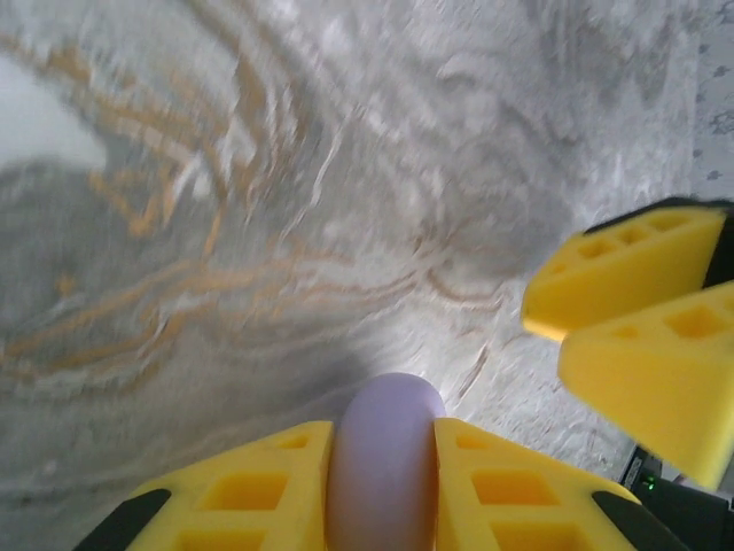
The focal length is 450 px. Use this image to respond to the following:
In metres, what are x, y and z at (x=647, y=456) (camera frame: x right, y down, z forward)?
(0.230, 0.146, 0.362)

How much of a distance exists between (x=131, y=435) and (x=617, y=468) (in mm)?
387

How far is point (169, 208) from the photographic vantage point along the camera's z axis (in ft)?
0.27

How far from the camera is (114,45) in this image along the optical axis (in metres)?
0.07

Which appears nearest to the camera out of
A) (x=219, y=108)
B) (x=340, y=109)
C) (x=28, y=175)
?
(x=28, y=175)

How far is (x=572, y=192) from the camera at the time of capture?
0.762ft

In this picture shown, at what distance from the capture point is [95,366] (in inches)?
2.96

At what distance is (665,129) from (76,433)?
1.514ft

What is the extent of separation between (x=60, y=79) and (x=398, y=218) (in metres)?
0.09

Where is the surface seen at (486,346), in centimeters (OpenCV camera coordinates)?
(4.8, 2.8, 17.7)

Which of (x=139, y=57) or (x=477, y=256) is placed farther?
(x=477, y=256)

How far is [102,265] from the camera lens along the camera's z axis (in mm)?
75

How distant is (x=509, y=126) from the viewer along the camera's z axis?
17.6 centimetres

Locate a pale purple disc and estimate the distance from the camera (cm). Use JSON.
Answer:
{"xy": [384, 460], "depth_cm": 7.6}

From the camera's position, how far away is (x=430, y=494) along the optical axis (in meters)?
0.08

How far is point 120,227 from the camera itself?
3.01 inches

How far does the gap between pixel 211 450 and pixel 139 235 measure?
0.05 metres

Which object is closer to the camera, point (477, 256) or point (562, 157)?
point (477, 256)
